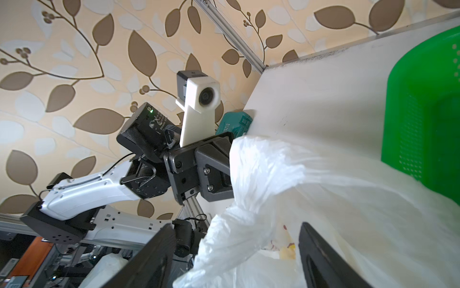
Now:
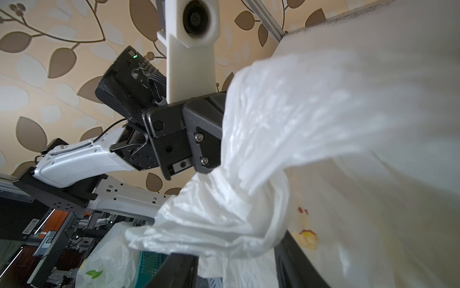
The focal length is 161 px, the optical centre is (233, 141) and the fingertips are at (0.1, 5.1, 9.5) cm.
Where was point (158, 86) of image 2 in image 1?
[170, 133]
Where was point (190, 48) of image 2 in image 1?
[201, 113]
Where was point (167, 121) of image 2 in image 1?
[184, 161]
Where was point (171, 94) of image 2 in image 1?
[184, 140]
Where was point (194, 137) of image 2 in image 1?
[204, 171]
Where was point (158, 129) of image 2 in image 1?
[178, 167]
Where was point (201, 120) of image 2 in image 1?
[210, 159]
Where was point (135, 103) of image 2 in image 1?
[150, 145]
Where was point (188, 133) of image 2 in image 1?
[198, 168]
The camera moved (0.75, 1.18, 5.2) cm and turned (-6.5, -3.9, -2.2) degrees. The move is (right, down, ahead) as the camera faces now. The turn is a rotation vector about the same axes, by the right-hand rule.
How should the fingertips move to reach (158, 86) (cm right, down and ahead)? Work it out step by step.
Same point in image 1: (170, 133)
Lens distortion: small, but non-square pixels can throw off triangulation
Depth by eye: about 19.9 cm
Right of the camera: about -9.4 cm
Down from the camera: about -6.3 cm
From the fingertips = (right, down, depth) - fingertips = (-9.4, -6.3, 19.9) - (0.1, 5.1, 9.5) = (-9.5, -11.4, 10.4) cm
If I closed now, would that point be between the fingertips? no
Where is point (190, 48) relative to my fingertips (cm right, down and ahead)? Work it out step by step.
Same point in image 1: (201, 113)
Lens distortion: small, but non-square pixels can throw off triangulation
Depth by eye: about 13.3 cm
Right of the camera: about -3.6 cm
Down from the camera: about -7.1 cm
From the fingertips = (right, down, depth) - fingertips = (-3.6, -7.1, 13.3) - (0.1, 5.1, 9.5) = (-3.7, -12.2, 3.8) cm
If I closed now, would that point be between the fingertips? no
